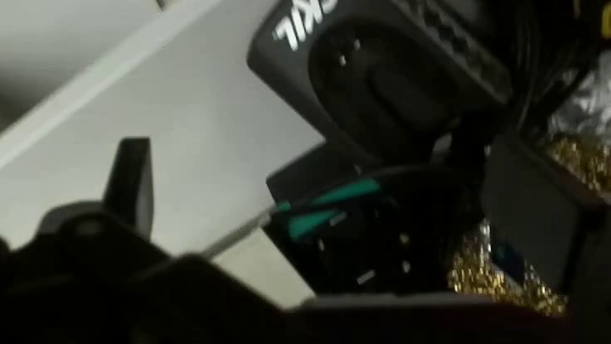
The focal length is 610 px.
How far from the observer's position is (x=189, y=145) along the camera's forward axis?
0.334 m

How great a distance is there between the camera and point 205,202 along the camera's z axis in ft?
1.232

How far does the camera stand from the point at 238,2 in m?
0.281

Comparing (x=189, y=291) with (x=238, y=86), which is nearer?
(x=189, y=291)

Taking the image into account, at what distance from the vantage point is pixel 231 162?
35.7cm

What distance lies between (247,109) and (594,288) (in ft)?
0.829

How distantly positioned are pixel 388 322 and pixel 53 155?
252mm

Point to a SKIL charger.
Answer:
[384,63]

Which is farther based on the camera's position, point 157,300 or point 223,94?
point 223,94

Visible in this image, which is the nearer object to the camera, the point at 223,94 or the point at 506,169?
the point at 506,169

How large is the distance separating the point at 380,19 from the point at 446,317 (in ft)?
0.657

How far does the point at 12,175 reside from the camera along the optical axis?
297mm

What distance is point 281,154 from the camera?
36.6cm

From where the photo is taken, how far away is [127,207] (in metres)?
0.122

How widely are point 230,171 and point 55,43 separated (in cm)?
33.7

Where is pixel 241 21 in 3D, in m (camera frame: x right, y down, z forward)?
(-0.031, -0.072, 0.289)

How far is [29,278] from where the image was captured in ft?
0.329

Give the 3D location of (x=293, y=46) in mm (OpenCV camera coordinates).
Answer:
(-6, -59, 286)
